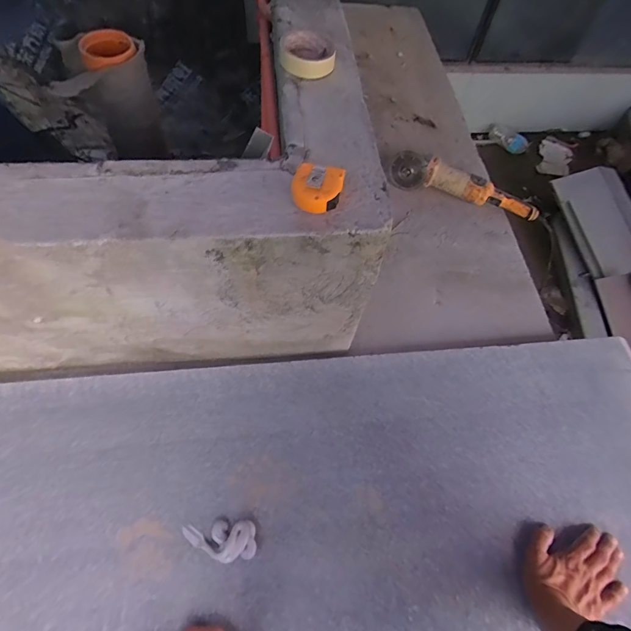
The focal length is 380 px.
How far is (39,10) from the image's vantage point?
4.609 feet

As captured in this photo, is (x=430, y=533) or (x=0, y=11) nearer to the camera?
(x=0, y=11)

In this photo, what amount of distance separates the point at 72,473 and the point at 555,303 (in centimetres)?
200.9

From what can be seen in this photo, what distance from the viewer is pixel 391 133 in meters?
1.207

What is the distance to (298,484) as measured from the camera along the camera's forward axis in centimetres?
65.3

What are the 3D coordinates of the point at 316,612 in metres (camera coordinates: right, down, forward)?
(0.001, 0.449, 0.574)

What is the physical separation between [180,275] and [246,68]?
1461mm

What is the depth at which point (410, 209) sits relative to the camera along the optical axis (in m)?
1.007

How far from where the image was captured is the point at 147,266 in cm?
46.5

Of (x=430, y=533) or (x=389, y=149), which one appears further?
(x=389, y=149)

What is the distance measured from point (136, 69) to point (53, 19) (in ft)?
4.184

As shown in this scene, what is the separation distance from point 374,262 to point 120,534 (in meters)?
0.579

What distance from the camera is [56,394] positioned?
69.6 cm

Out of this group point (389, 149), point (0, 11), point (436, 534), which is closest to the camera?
point (0, 11)

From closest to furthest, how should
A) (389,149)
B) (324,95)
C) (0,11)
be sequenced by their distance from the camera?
(0,11)
(324,95)
(389,149)

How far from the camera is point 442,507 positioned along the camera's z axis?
2.126ft

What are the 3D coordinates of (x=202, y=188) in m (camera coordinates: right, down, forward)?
(-0.137, -0.154, 0.460)

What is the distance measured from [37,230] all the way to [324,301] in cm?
36.9

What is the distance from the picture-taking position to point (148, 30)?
4.876 ft

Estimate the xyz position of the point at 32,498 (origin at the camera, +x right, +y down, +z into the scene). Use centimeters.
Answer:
(-45.9, 29.7, 61.4)

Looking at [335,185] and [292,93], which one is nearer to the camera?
[335,185]

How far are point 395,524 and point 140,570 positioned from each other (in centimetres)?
41.0

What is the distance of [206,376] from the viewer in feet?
2.386
